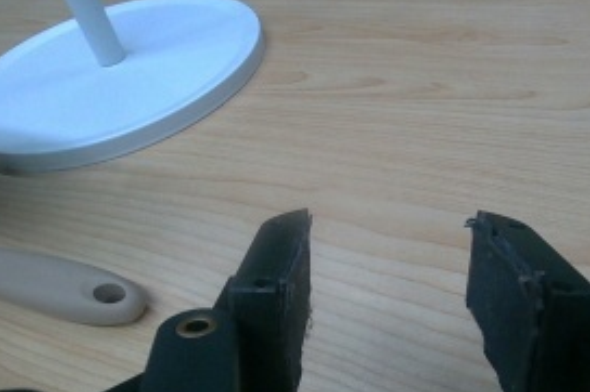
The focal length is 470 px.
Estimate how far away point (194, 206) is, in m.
0.228
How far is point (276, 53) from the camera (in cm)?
32.1
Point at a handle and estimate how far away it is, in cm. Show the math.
Location: (48, 284)
Edges: (9, 300), (21, 252)
Span in the image = √((21 - 9)² + (300 - 252)²) = 49 px
True span ≈ 2.0 cm
Depth = focal length × true span / span in the image = 470 × 2.0 / 49 = 19.2 cm
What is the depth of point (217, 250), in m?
0.207
